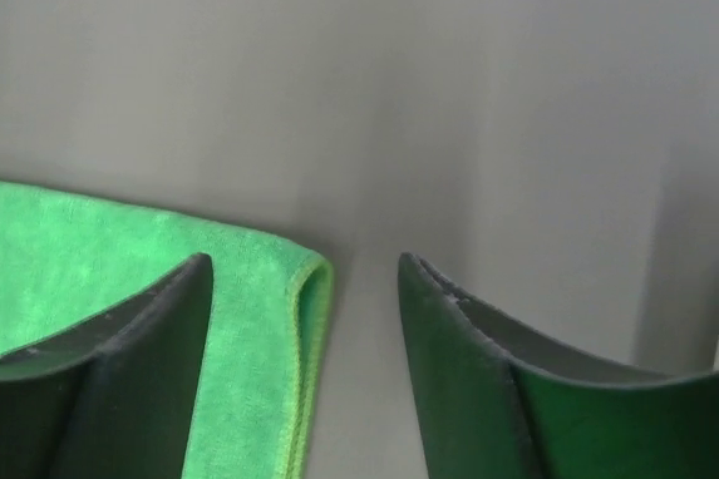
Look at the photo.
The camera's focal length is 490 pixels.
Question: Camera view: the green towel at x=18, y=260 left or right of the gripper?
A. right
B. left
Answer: B

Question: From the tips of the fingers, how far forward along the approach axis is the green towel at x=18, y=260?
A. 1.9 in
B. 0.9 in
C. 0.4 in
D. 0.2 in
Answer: A

